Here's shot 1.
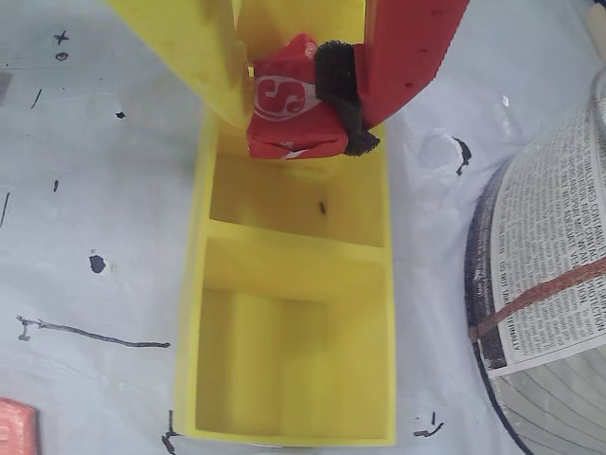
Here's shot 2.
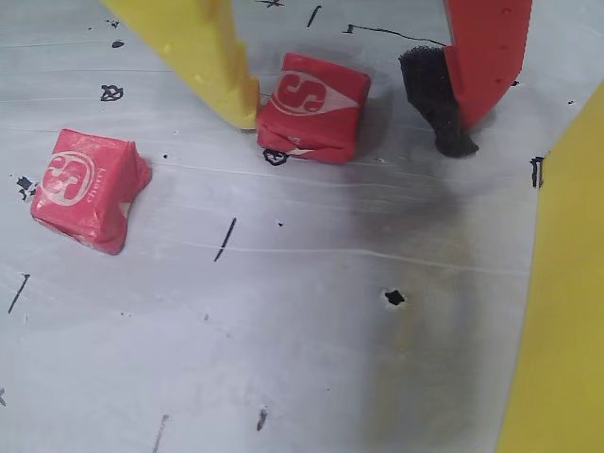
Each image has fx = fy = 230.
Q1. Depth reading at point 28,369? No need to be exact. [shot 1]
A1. 0.15 m

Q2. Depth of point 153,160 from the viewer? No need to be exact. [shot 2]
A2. 0.15 m

